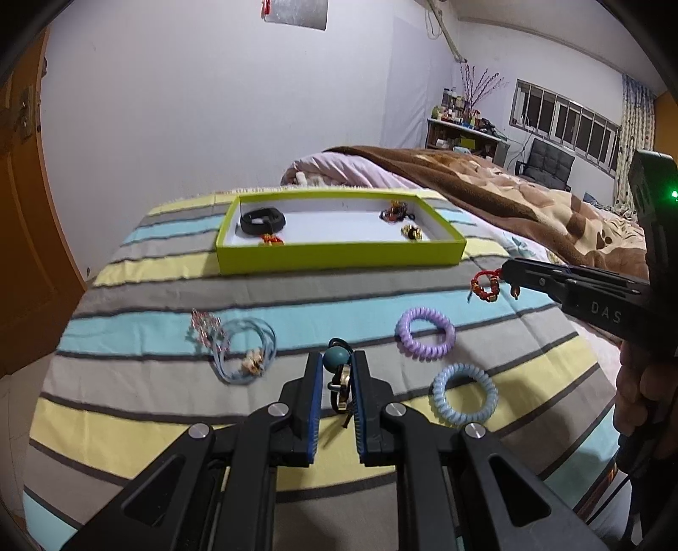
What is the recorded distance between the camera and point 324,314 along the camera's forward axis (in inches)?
8.65

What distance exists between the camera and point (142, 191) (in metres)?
0.885

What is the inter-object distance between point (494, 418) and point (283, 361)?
16.4cm

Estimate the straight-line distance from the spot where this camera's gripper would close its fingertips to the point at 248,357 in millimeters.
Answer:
80

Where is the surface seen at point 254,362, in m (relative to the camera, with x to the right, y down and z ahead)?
(-0.054, 0.048, 0.165)

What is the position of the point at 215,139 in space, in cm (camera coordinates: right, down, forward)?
(-56.9, -72.4, 99.7)

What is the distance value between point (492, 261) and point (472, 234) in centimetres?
8.0

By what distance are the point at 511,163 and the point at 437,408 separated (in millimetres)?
2646

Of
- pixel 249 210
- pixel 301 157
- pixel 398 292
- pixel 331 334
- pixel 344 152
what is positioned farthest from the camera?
pixel 301 157

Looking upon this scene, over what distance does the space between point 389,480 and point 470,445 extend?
90 mm

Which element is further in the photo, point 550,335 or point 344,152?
point 344,152

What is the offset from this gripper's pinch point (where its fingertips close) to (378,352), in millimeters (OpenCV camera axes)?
(34, 12, 64)

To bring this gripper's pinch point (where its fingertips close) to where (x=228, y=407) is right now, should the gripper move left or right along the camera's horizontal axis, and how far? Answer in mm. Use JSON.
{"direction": "left", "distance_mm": 70}

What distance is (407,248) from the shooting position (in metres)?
0.265

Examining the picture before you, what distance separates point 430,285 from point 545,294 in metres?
0.182

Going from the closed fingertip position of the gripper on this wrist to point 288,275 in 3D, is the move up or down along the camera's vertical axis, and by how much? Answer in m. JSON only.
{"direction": "up", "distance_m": 0.050}

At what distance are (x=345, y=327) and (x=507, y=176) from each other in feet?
4.695

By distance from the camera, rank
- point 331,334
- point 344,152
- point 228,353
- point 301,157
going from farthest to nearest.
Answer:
point 301,157 > point 344,152 > point 331,334 > point 228,353

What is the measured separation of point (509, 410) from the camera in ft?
0.498

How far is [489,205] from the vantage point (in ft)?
2.050

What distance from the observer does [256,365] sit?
0.543 ft

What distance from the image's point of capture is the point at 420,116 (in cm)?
183.5

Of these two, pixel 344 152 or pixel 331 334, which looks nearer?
pixel 331 334

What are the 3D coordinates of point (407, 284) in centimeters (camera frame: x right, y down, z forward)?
(7.5, -0.7, 25.9)

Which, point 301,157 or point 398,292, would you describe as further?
point 301,157

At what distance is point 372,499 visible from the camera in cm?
11.0

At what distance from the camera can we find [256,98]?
993 millimetres
